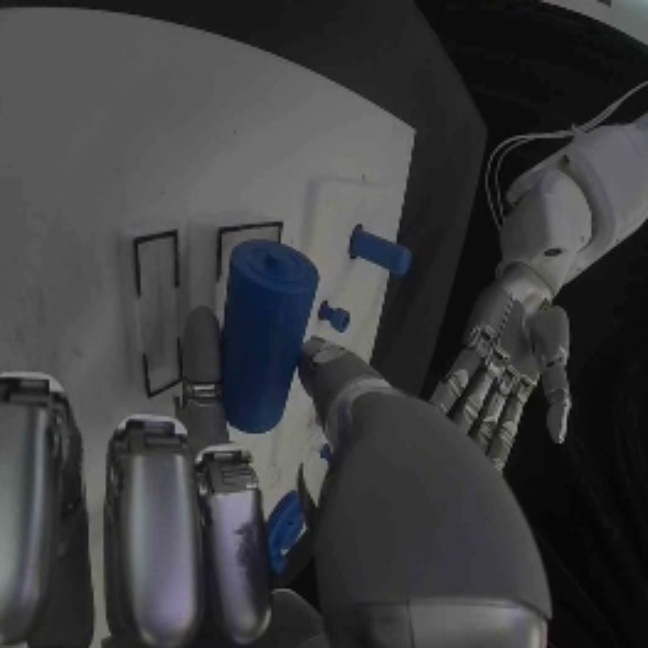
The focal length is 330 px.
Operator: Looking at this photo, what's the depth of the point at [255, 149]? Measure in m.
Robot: Around 0.155 metres
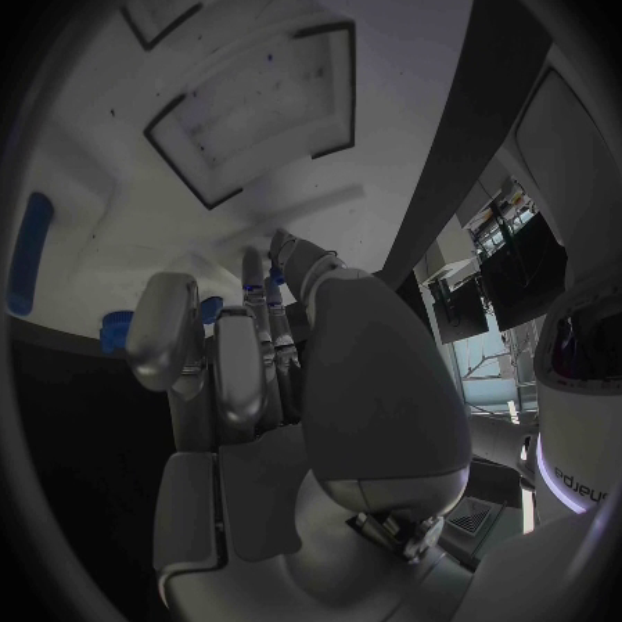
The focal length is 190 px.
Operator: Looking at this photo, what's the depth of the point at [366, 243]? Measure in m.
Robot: Around 0.180 metres
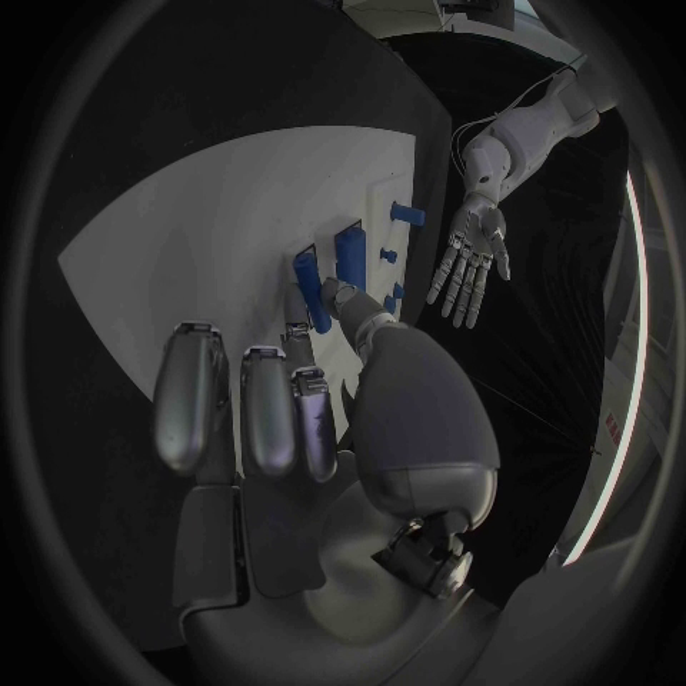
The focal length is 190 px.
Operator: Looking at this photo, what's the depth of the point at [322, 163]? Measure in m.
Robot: Around 0.127 metres
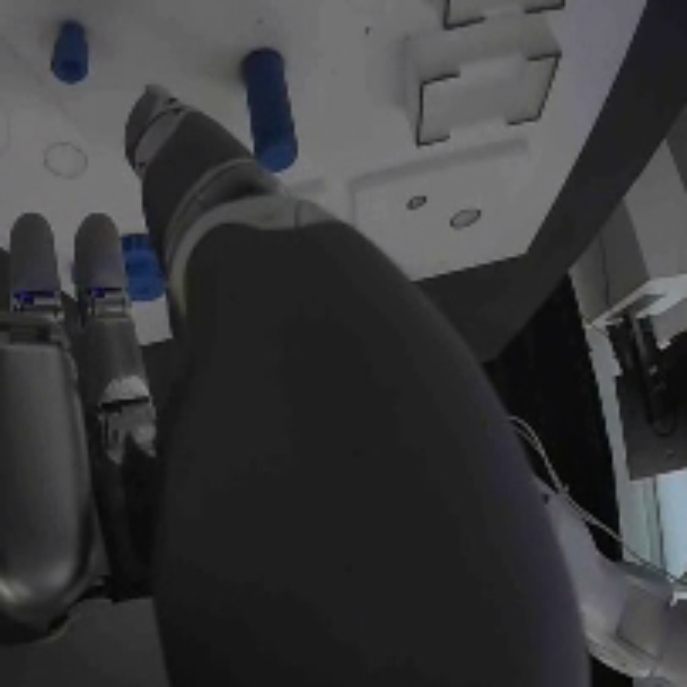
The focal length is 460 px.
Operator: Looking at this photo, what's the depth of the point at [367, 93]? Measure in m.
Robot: Around 0.210 metres
